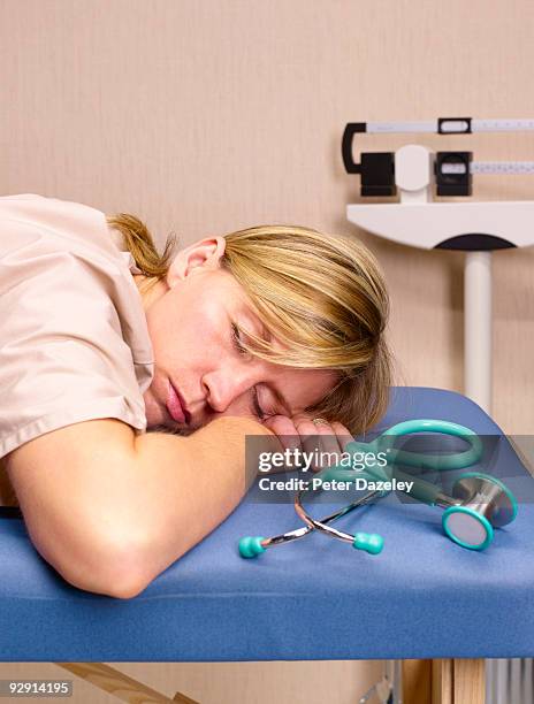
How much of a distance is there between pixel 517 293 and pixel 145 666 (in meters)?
1.09

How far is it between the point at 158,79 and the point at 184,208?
26 centimetres

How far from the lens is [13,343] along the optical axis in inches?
33.3

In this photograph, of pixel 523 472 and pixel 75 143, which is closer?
pixel 523 472

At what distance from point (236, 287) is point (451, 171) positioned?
2.57ft

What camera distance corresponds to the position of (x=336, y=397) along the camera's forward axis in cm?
121

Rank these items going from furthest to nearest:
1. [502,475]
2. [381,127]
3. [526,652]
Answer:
[381,127], [502,475], [526,652]

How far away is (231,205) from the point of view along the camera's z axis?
1950 millimetres

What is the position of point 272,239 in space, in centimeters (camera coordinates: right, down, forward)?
(1, -14, 121)

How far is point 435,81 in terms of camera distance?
1.88 m

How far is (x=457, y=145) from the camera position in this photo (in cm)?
188

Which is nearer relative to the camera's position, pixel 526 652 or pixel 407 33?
pixel 526 652

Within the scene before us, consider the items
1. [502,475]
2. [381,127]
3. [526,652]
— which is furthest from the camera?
[381,127]

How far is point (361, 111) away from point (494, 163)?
1.05 feet

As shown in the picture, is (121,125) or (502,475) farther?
(121,125)

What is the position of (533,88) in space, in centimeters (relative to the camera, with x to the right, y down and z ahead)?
(52, -52, 188)

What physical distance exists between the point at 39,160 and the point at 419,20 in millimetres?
812

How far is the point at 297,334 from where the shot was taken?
106cm

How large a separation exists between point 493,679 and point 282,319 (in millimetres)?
432

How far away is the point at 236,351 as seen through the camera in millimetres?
1078

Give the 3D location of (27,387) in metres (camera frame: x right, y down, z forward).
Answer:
(-0.20, 0.03, 0.81)

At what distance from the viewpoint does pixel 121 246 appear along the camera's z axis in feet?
4.19

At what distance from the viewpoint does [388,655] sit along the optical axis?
0.78 m
